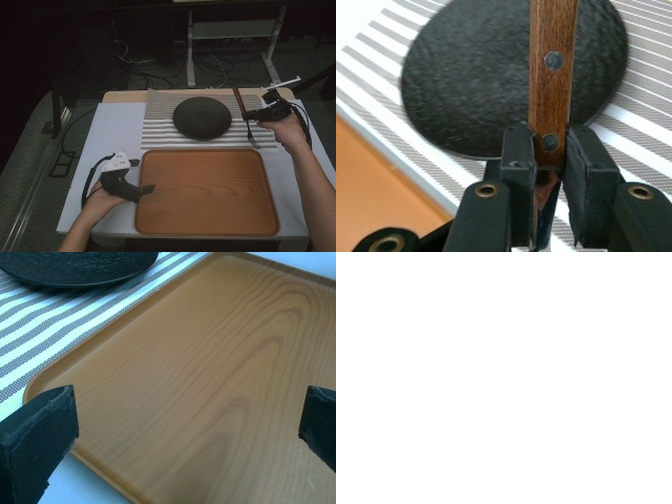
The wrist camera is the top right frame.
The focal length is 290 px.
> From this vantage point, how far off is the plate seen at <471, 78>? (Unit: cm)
27.2 centimetres
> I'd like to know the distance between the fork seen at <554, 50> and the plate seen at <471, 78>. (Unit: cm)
20.0 centimetres
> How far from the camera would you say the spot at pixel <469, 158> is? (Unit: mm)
216 millimetres
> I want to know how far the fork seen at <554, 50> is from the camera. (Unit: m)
0.078 metres
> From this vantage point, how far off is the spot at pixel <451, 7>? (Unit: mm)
308 millimetres
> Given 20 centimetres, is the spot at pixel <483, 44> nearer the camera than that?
no
